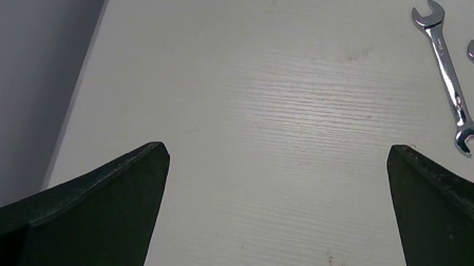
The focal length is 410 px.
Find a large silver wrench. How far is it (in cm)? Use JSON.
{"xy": [430, 24], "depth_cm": 38.3}
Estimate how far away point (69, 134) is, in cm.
40.8
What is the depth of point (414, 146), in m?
0.353
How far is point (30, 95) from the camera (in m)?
0.400
